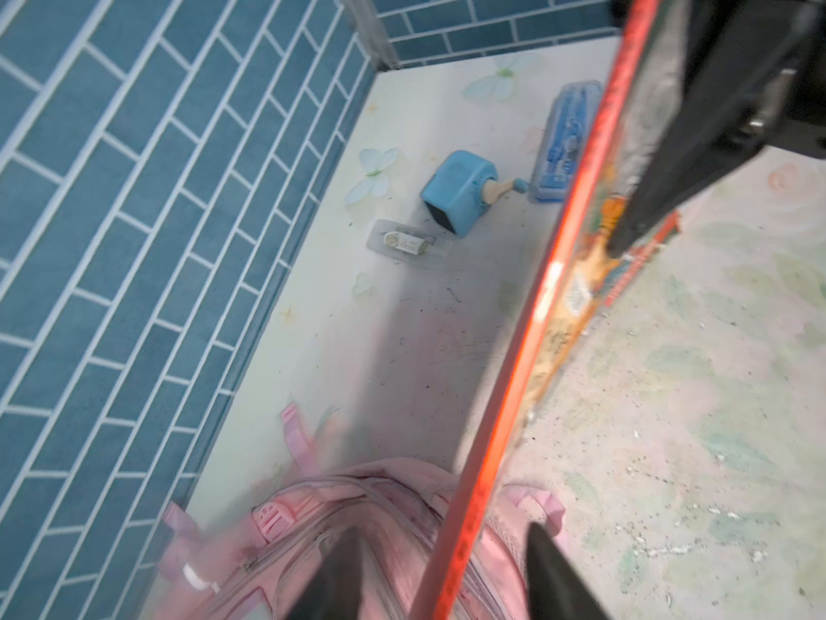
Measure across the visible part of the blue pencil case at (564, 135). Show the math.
True span ≈ 16.3 cm
Endpoints: (543, 202), (582, 82)
Span in the image = sqrt((582 - 543)^2 + (202 - 82)^2) = 126 px
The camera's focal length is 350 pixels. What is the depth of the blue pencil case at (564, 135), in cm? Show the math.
Depth = focal length * true span / span in the image = 350 * 16.3 / 126 = 45.3 cm
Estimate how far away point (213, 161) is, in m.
0.471
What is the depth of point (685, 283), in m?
0.340
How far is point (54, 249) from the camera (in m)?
0.356
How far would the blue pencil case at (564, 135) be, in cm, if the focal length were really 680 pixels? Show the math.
Depth = focal length * true span / span in the image = 680 * 16.3 / 126 = 88.0 cm
